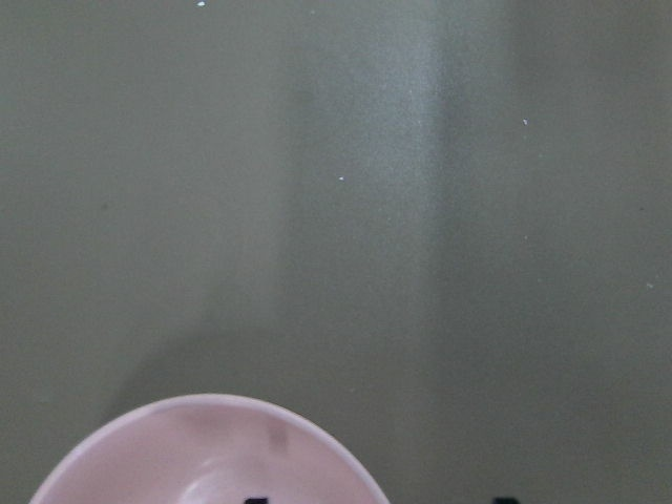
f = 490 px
Input: Between the spot at pixel (235, 437) and the spot at pixel (264, 65), how far is it?
1) 6.8 cm 2) 11.1 cm 3) 28.9 cm 4) 17.9 cm
Output: 4
Input: Identify the one closer to the camera: the spot at pixel (86, 265) or the spot at pixel (235, 437).
1) the spot at pixel (235, 437) 2) the spot at pixel (86, 265)
Output: 1
Input: How much distance separates the camera from the spot at pixel (82, 389)?
1) 45.7 cm 2) 22.0 cm 3) 31.7 cm 4) 15.3 cm
Output: 2
Input: Where along the depth axis is the spot at pixel (264, 65), counting from the camera?
1) 11.6 cm 2) 5.4 cm 3) 25.0 cm 4) 2.5 cm
Output: 3
Input: What's the spatial distance between the spot at pixel (82, 389) and the spot at pixel (86, 265)?
1) 5.8 cm 2) 3.4 cm
Output: 1
